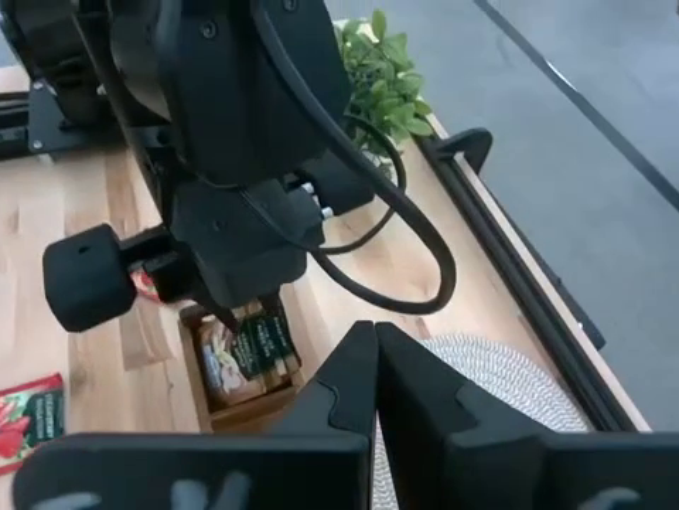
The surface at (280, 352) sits 32.8 cm from the camera.
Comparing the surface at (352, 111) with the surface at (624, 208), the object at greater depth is the surface at (624, 208).
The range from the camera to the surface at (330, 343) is 40.6 cm.
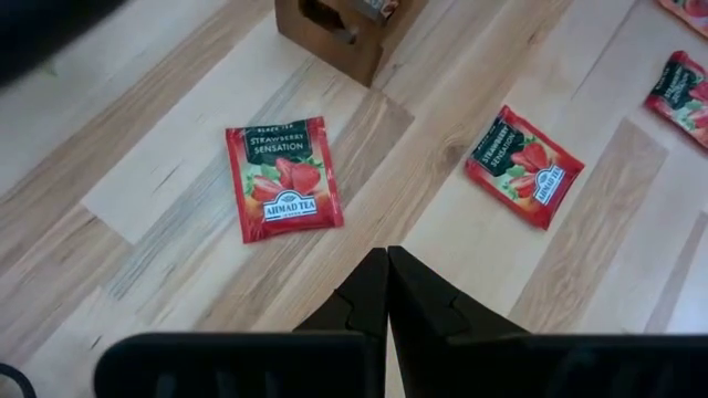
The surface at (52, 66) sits 22.7 cm from the camera.
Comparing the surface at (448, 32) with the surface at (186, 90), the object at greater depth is the surface at (448, 32).
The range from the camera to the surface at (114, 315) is 20.6 cm.
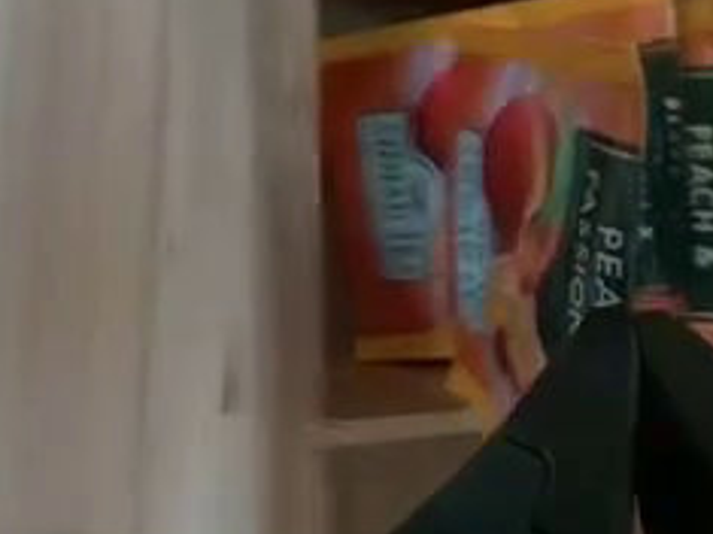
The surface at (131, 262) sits 20.6 cm from the camera.
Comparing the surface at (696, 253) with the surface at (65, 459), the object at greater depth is the surface at (65, 459).
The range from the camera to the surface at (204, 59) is 20.2 cm.
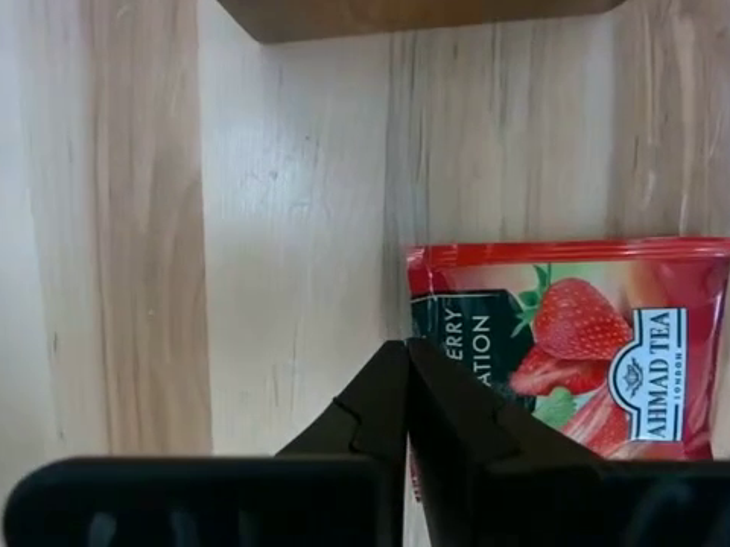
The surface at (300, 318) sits 12.4 cm from the camera.
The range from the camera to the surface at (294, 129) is 11.5 cm.
